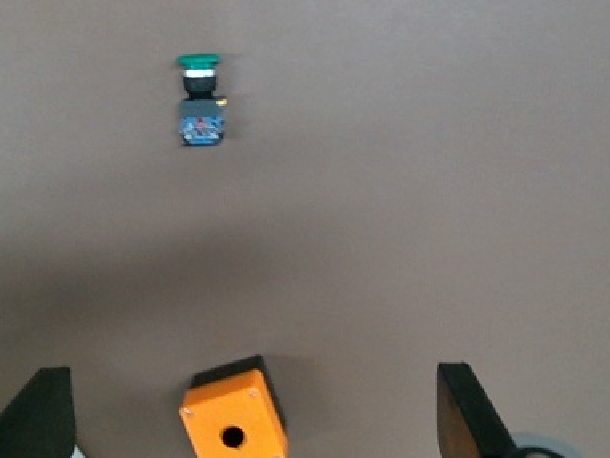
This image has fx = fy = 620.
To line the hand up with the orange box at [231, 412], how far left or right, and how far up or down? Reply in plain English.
I'd say 1.7 in to the left and 8.3 in down.
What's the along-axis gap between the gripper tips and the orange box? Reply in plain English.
It's 13.9 in.
